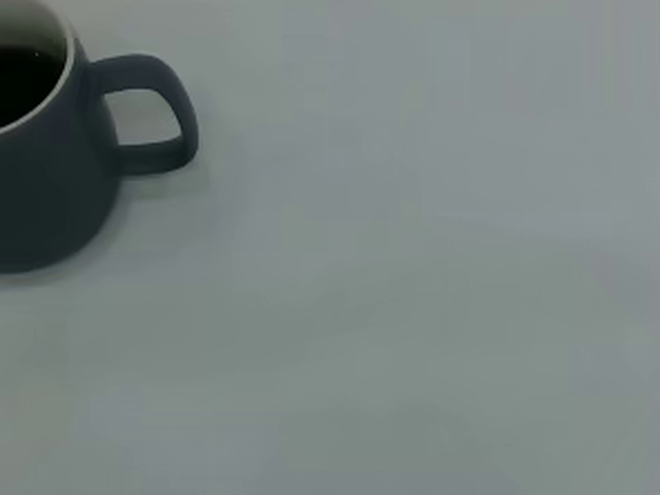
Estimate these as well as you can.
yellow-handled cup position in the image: Can't see any yellow-handled cup
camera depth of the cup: 51.1 cm
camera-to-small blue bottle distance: Not in the image
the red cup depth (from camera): Not found
